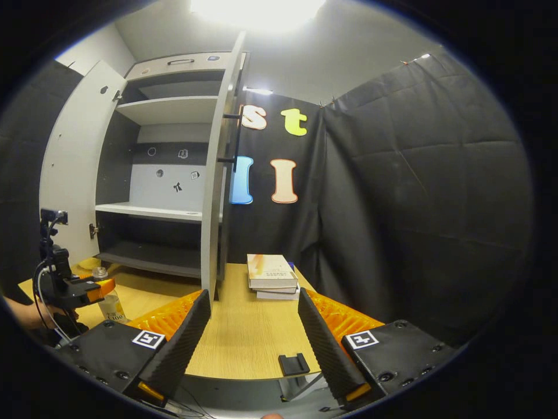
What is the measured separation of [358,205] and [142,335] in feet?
3.247

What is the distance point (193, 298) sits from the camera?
117 mm

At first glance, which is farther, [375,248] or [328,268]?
[328,268]

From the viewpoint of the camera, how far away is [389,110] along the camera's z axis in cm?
68.9

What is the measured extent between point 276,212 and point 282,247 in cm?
25.7

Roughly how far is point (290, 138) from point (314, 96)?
1.997 ft

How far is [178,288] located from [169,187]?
1.556ft

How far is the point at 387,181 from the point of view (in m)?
0.749

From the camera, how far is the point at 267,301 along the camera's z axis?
1.941 ft

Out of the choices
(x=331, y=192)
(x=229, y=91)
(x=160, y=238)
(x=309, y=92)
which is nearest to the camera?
(x=229, y=91)

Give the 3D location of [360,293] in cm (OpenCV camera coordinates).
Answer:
(42.6, 46.5, 78.3)

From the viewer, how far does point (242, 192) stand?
3.036 ft

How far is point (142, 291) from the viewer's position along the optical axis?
47.0 centimetres

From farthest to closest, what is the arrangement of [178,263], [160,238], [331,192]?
1. [331,192]
2. [160,238]
3. [178,263]

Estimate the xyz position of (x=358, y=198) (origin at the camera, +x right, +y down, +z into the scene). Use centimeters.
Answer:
(42.3, -6.5, 91.4)

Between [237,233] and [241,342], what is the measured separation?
2.290 ft

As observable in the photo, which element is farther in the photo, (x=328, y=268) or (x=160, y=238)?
(x=328, y=268)

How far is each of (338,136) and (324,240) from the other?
75.6cm

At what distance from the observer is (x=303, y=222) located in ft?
3.793

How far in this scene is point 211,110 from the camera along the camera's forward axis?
1.854 ft

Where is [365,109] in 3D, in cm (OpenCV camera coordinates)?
(52.5, -64.7, 84.4)

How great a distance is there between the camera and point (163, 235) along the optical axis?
2.444ft

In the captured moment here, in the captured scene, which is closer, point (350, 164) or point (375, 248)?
point (375, 248)
